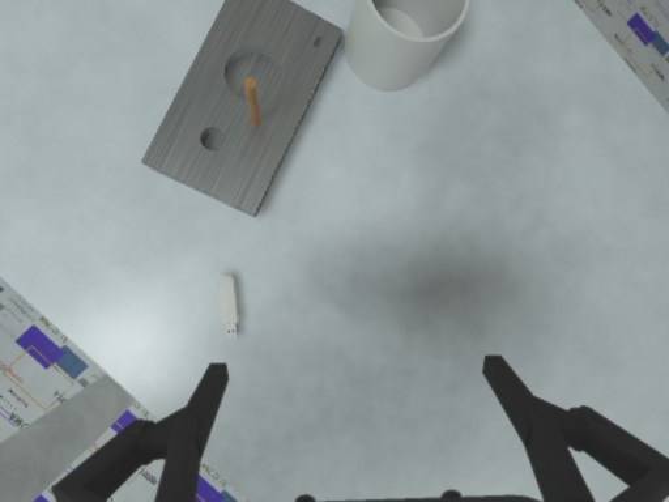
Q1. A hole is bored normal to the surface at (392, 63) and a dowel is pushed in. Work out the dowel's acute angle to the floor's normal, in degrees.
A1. 90

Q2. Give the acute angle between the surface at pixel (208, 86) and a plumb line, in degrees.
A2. 90

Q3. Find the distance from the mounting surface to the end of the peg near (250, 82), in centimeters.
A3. 6

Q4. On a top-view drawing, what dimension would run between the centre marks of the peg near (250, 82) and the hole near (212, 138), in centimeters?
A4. 4

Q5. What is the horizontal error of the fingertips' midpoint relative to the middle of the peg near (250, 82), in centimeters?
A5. 16

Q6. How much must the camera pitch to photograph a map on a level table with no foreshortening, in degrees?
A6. 9

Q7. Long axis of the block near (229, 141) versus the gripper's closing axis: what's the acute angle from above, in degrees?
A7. 64

